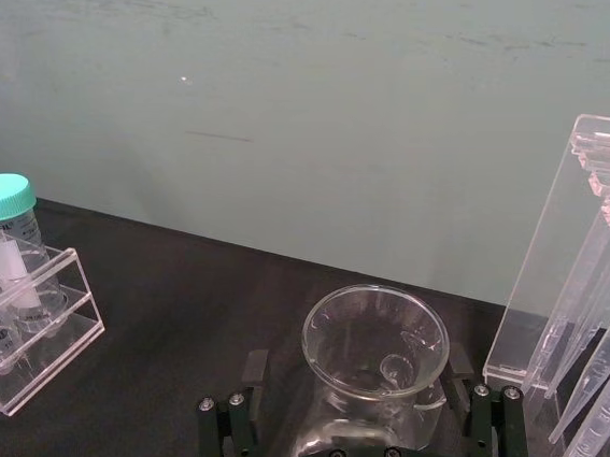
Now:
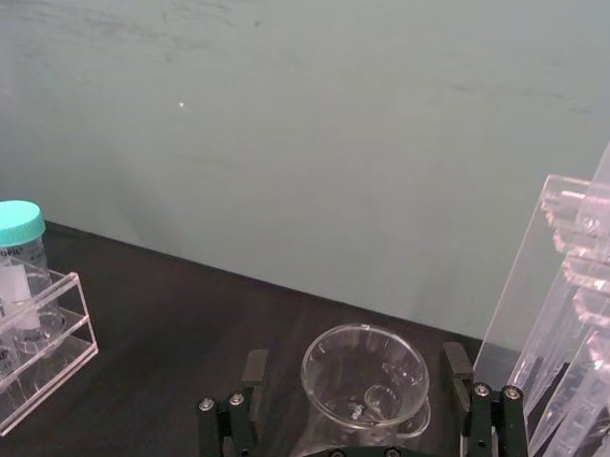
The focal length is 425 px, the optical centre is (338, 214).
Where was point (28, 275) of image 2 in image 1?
[23, 252]
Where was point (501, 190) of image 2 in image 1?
[521, 151]
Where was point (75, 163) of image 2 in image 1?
[83, 146]
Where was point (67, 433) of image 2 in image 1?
[74, 412]
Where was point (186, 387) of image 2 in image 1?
[195, 363]
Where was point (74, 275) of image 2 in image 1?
[72, 251]
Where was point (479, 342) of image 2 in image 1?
[502, 308]
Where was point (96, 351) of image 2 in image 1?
[102, 329]
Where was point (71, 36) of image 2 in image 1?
[67, 12]
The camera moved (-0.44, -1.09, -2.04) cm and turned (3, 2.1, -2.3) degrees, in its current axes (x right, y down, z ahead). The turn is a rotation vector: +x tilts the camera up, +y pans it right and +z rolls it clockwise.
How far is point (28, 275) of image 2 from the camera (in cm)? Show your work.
In image 1: (23, 252)
Lens distortion: small
Corrected for the turn = (23, 252) rotated by (-3, -2.1, 2.3) degrees = (-5, 263)
Shift in x = -5 - 28 = -33 px
Pixels from centre = -5 - 338 = -343 px
Depth = (focal length × move right - pixels from centre × move ahead) / shift = (425 × (-0.44) - (-343) × (-2.04)) / (-33) = (-187 - 699.72) / (-33) = -886.72 / (-33) = 26.9 cm
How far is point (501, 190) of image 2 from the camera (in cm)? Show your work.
In image 1: (521, 151)
Lens distortion: small
Corrected for the turn = (521, 151) rotated by (-3, -2.1, 2.3) degrees = (504, 181)
Shift in y = 181 - 190 = -9 px, too small to triangulate
Depth by eye ≈ 57.0 cm
